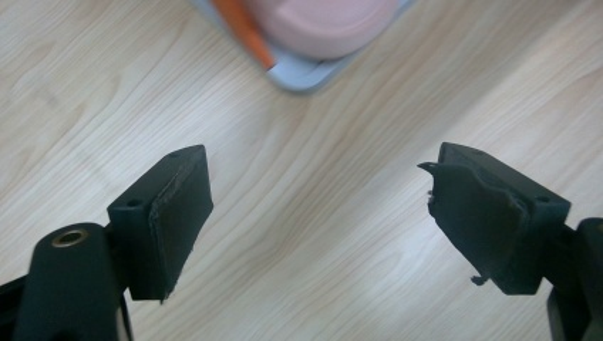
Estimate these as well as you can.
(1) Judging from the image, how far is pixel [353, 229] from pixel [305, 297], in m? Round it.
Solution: distance from pixel [353, 229] to pixel [305, 297] is roughly 0.05 metres
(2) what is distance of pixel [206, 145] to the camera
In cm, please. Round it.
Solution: In camera coordinates, pixel [206, 145] has a depth of 22 centimetres.
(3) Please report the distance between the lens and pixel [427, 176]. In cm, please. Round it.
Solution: The range from the camera to pixel [427, 176] is 21 centimetres.
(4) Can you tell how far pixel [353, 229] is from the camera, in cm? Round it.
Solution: The distance from the camera to pixel [353, 229] is 21 centimetres.
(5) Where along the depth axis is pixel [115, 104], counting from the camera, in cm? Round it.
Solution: From where the picture was taken, pixel [115, 104] is about 22 centimetres away.
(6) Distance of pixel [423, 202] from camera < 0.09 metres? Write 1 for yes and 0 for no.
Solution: 0
